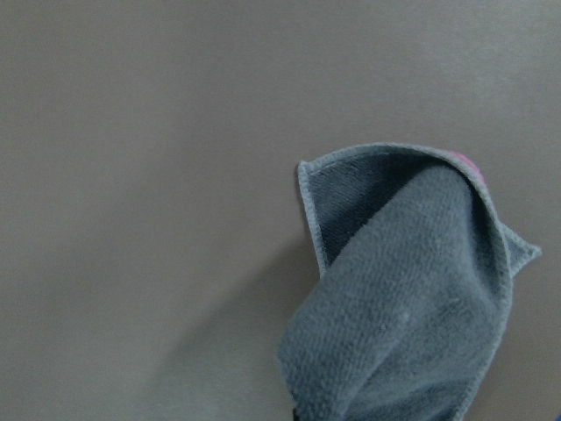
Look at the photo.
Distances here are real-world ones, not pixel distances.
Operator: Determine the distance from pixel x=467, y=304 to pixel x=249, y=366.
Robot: 113 millimeters.
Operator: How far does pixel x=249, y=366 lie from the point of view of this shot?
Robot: 215 millimeters.
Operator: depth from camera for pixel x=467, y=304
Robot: 172 millimeters.
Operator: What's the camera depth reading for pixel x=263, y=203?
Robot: 206 millimeters.
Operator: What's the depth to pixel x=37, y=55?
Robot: 192 millimeters.
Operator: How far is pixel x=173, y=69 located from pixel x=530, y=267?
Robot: 212 millimeters.
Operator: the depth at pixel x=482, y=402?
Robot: 224 millimeters.
